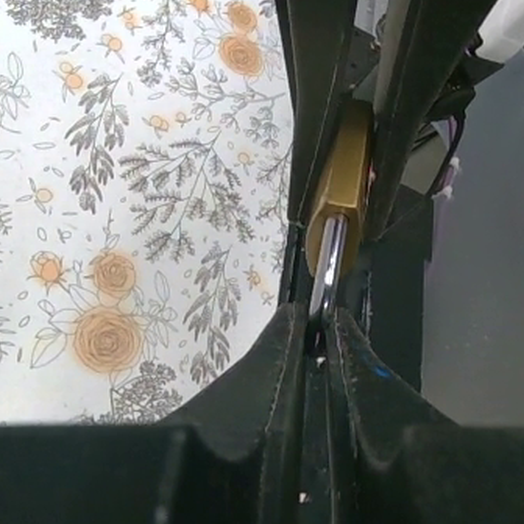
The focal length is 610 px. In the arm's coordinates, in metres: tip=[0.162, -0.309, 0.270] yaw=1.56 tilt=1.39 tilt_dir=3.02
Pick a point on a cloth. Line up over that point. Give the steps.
Cloth: at (64, 114)
Where the gripper would land: (84, 454)
Error right in the image ~ -0.053 m
Error up in the image ~ 0.208 m
Image right, in the arm's axes = (cos(yaw), sin(yaw)) = (cos(1.56), sin(1.56)) = (0.011, 1.000)
Image up, in the arm's axes = (-sin(yaw), cos(yaw)) = (-1.000, 0.011)
Move = error right * image right + error up * image up = -0.053 * (0.011, 1.000) + 0.208 * (-1.000, 0.011) = (-0.209, -0.051) m
Goal = tip + move = (0.162, -0.309) + (-0.209, -0.051) = (-0.047, -0.360) m
Length of the move = sqrt((-0.209)**2 + (-0.051)**2) = 0.215 m
Lined up to begin with (within 0.02 m)? 0.215 >= 0.02, so no
